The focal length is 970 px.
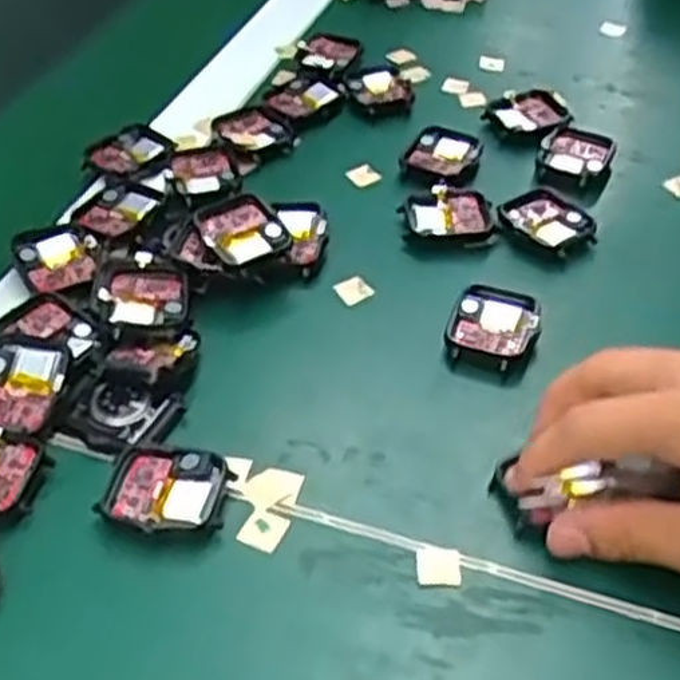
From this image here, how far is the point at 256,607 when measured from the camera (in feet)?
1.143

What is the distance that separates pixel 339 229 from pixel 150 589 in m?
0.210

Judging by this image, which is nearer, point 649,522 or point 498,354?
point 649,522

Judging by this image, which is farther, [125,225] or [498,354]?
[125,225]

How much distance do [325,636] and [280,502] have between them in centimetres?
5.7

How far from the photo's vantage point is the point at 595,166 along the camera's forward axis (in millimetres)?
527

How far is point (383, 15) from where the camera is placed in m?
0.671

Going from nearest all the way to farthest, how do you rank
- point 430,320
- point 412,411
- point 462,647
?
point 462,647 → point 412,411 → point 430,320

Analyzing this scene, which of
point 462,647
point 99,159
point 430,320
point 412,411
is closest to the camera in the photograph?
point 462,647

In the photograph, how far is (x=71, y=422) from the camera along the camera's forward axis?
402 mm

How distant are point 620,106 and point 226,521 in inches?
14.91

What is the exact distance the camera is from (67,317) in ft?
1.449

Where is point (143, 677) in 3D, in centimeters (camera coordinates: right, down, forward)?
(-6.5, 11.2, 33.0)

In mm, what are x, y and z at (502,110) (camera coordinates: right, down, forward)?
(96, -136, 568)

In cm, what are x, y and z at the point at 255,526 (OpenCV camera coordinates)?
(-3.2, 7.0, 37.1)

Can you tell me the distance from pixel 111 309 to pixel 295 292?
0.089 metres

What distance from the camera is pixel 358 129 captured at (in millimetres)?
557

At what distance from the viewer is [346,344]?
0.443 metres

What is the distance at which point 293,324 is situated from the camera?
0.456 meters

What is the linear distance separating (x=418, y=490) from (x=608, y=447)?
0.266ft

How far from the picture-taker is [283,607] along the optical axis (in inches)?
13.73

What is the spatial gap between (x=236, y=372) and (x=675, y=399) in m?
0.189
